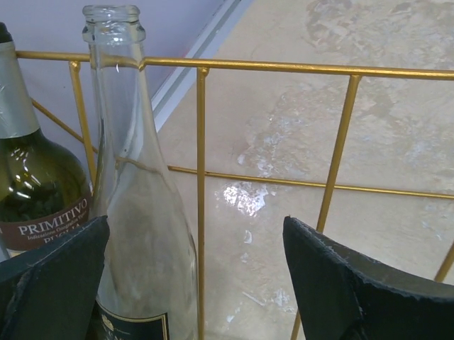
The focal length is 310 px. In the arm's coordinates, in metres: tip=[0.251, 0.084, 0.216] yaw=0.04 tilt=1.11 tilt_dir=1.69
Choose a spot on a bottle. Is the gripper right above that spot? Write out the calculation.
Bottle: at (147, 288)
Where the gripper would land: (231, 241)
Gap right in the picture ≈ -0.046 m
Gap up in the picture ≈ -0.037 m
Picture right, in the arm's axes = (cos(yaw), sin(yaw)) = (cos(0.04), sin(0.04)) = (0.999, 0.040)
Picture up, in the arm's axes = (-sin(yaw), cos(yaw)) = (-0.040, 0.999)
Move = gap right * picture right + gap up * picture up = -0.046 * (0.999, 0.040) + (-0.037) * (-0.040, 0.999) = (-0.044, -0.039) m
Goal = tip + move = (0.251, 0.084) + (-0.044, -0.039) = (0.207, 0.045) m
Length of the move = sqrt((-0.044)^2 + (-0.039)^2) = 0.059 m
Lined up (within 0.02 m)? 0.059 >= 0.02, so no
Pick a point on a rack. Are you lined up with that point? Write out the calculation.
Rack: at (356, 72)
Where the gripper would land: (231, 241)
Gap right in the picture ≈ 0.083 m
Gap up in the picture ≈ 0.076 m
Picture right, in the arm's axes = (cos(yaw), sin(yaw)) = (cos(0.04), sin(0.04)) = (0.999, 0.040)
Picture up, in the arm's axes = (-sin(yaw), cos(yaw)) = (-0.040, 0.999)
Move = gap right * picture right + gap up * picture up = 0.083 * (0.999, 0.040) + 0.076 * (-0.040, 0.999) = (0.080, 0.079) m
Goal = tip + move = (0.251, 0.084) + (0.080, 0.079) = (0.331, 0.163) m
Length of the move = sqrt(0.080^2 + 0.079^2) = 0.112 m
Lined up (within 0.02 m)? 0.112 >= 0.02, so no
